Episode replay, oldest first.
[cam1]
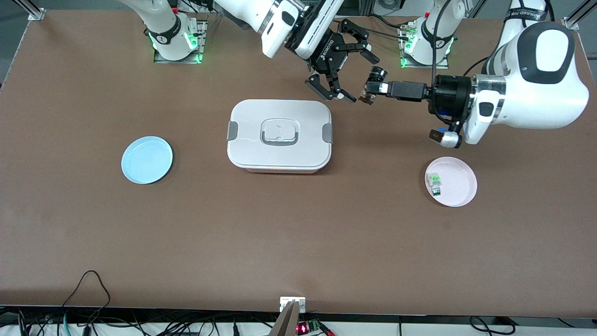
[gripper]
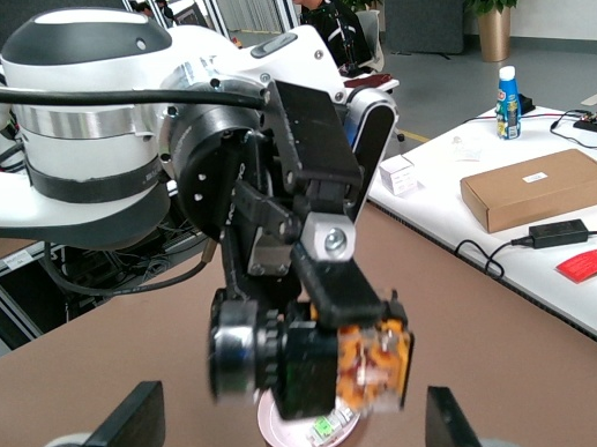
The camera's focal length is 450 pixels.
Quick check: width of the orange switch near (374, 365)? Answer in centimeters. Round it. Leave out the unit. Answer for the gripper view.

3

